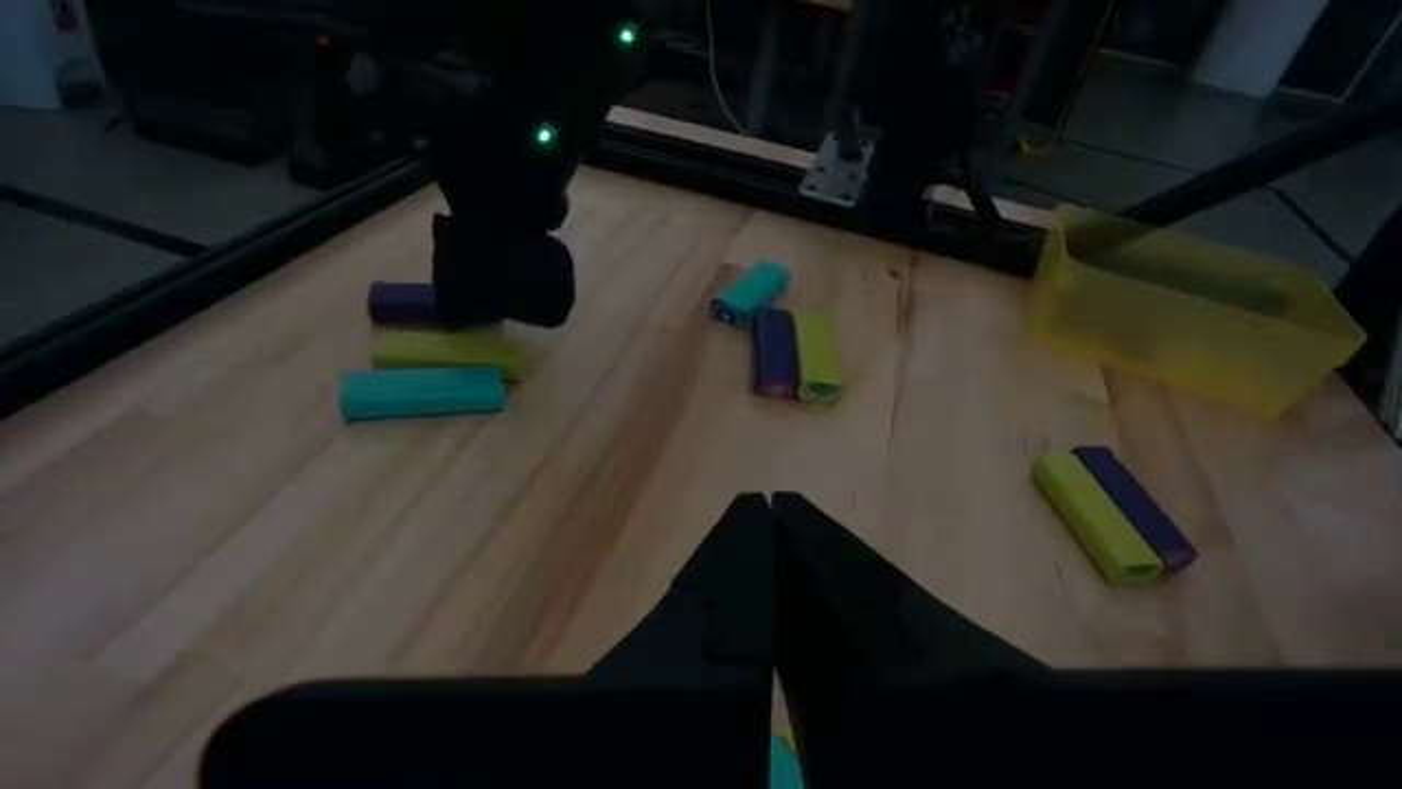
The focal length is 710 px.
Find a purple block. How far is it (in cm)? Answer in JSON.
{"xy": [1146, 516], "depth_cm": 34.9}
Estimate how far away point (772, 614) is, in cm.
6.8
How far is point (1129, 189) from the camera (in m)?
3.341
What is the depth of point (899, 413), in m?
0.412
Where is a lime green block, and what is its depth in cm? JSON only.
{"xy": [1122, 555], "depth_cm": 32.5}
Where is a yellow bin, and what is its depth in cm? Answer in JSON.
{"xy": [1194, 314], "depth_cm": 44.7}
